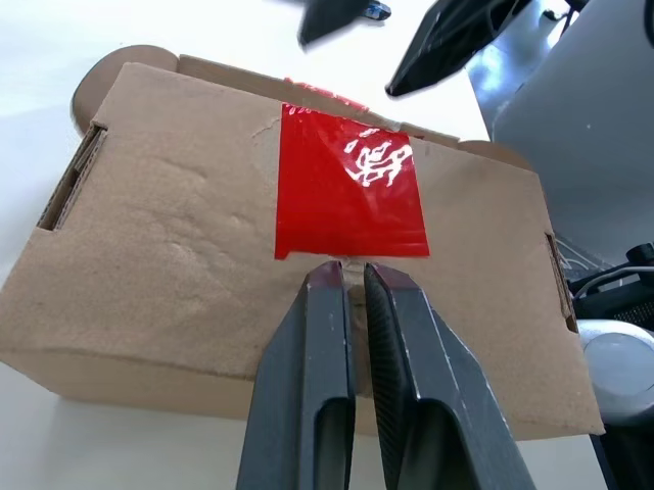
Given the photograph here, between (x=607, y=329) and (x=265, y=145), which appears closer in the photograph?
(x=265, y=145)

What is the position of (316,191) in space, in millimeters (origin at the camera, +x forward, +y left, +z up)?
(125, 2, 17)

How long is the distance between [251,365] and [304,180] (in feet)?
0.19

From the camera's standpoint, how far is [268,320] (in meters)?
0.10

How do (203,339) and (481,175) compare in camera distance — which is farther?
(481,175)

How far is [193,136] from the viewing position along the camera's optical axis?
12.3cm

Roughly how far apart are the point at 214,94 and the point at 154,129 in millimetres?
24

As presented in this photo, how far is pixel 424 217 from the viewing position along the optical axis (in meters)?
0.13

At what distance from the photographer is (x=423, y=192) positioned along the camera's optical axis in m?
0.14

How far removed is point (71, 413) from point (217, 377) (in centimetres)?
5.8

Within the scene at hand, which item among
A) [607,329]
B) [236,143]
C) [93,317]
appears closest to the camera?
[93,317]

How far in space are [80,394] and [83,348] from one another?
0.108 feet

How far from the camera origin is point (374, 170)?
13.5 cm

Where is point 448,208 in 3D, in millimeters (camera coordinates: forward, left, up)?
(136, -41, 13)

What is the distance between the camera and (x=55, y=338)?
0.09 m

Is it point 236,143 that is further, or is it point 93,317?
point 236,143

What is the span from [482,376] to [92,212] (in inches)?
3.84

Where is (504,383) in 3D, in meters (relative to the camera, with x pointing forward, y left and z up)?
(0.111, -0.049, -0.037)

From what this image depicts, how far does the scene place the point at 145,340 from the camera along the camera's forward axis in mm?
90

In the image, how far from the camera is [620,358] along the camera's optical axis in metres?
0.34

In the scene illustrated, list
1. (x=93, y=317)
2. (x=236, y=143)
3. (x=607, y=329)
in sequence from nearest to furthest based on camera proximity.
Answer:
(x=93, y=317)
(x=236, y=143)
(x=607, y=329)

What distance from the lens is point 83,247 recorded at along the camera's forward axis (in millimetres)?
98

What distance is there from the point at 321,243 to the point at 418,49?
3.03 inches
